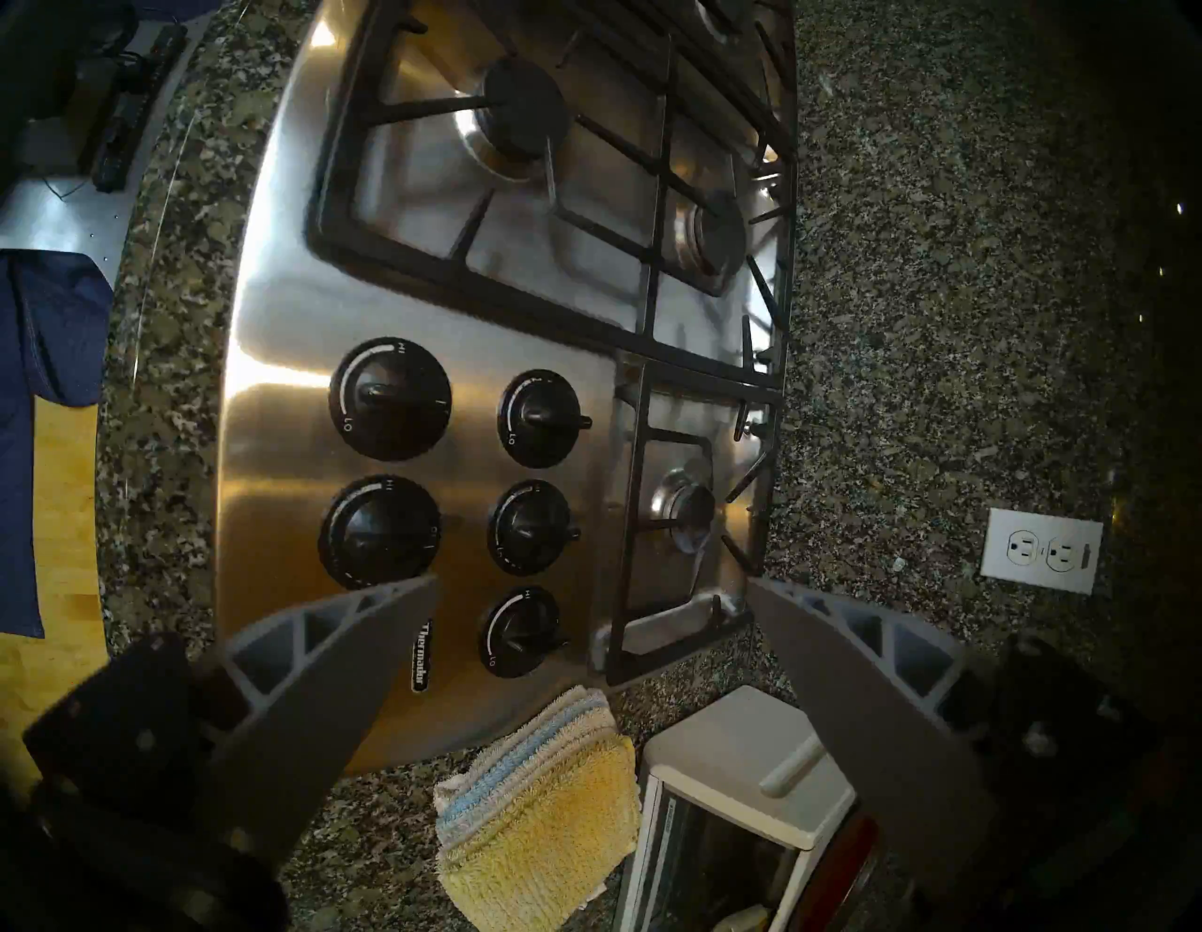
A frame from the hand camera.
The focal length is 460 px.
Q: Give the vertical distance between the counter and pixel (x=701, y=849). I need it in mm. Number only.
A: 93
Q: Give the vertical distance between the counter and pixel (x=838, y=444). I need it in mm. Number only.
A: 78
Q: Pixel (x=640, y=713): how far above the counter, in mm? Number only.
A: 0
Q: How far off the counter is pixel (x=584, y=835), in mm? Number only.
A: 88
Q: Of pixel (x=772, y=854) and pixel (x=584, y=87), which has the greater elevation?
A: pixel (x=772, y=854)
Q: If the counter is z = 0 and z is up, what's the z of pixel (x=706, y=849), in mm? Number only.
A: 98
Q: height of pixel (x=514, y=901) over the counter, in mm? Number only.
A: 91
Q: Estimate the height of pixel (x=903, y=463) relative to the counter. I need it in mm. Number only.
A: 153
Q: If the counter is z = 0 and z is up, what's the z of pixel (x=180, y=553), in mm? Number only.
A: 0
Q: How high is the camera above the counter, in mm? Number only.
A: 271
